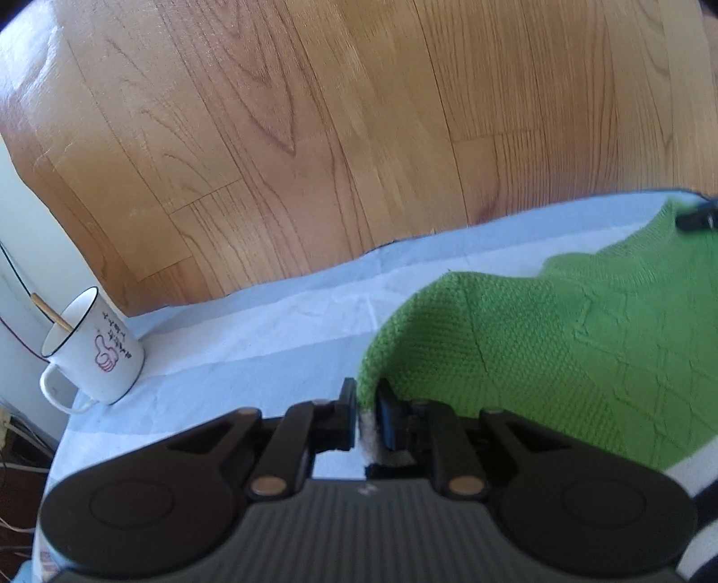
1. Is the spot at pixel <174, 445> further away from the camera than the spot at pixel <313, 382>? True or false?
false
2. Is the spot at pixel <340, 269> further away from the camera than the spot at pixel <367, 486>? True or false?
true
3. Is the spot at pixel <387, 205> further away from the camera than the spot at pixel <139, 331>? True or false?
false
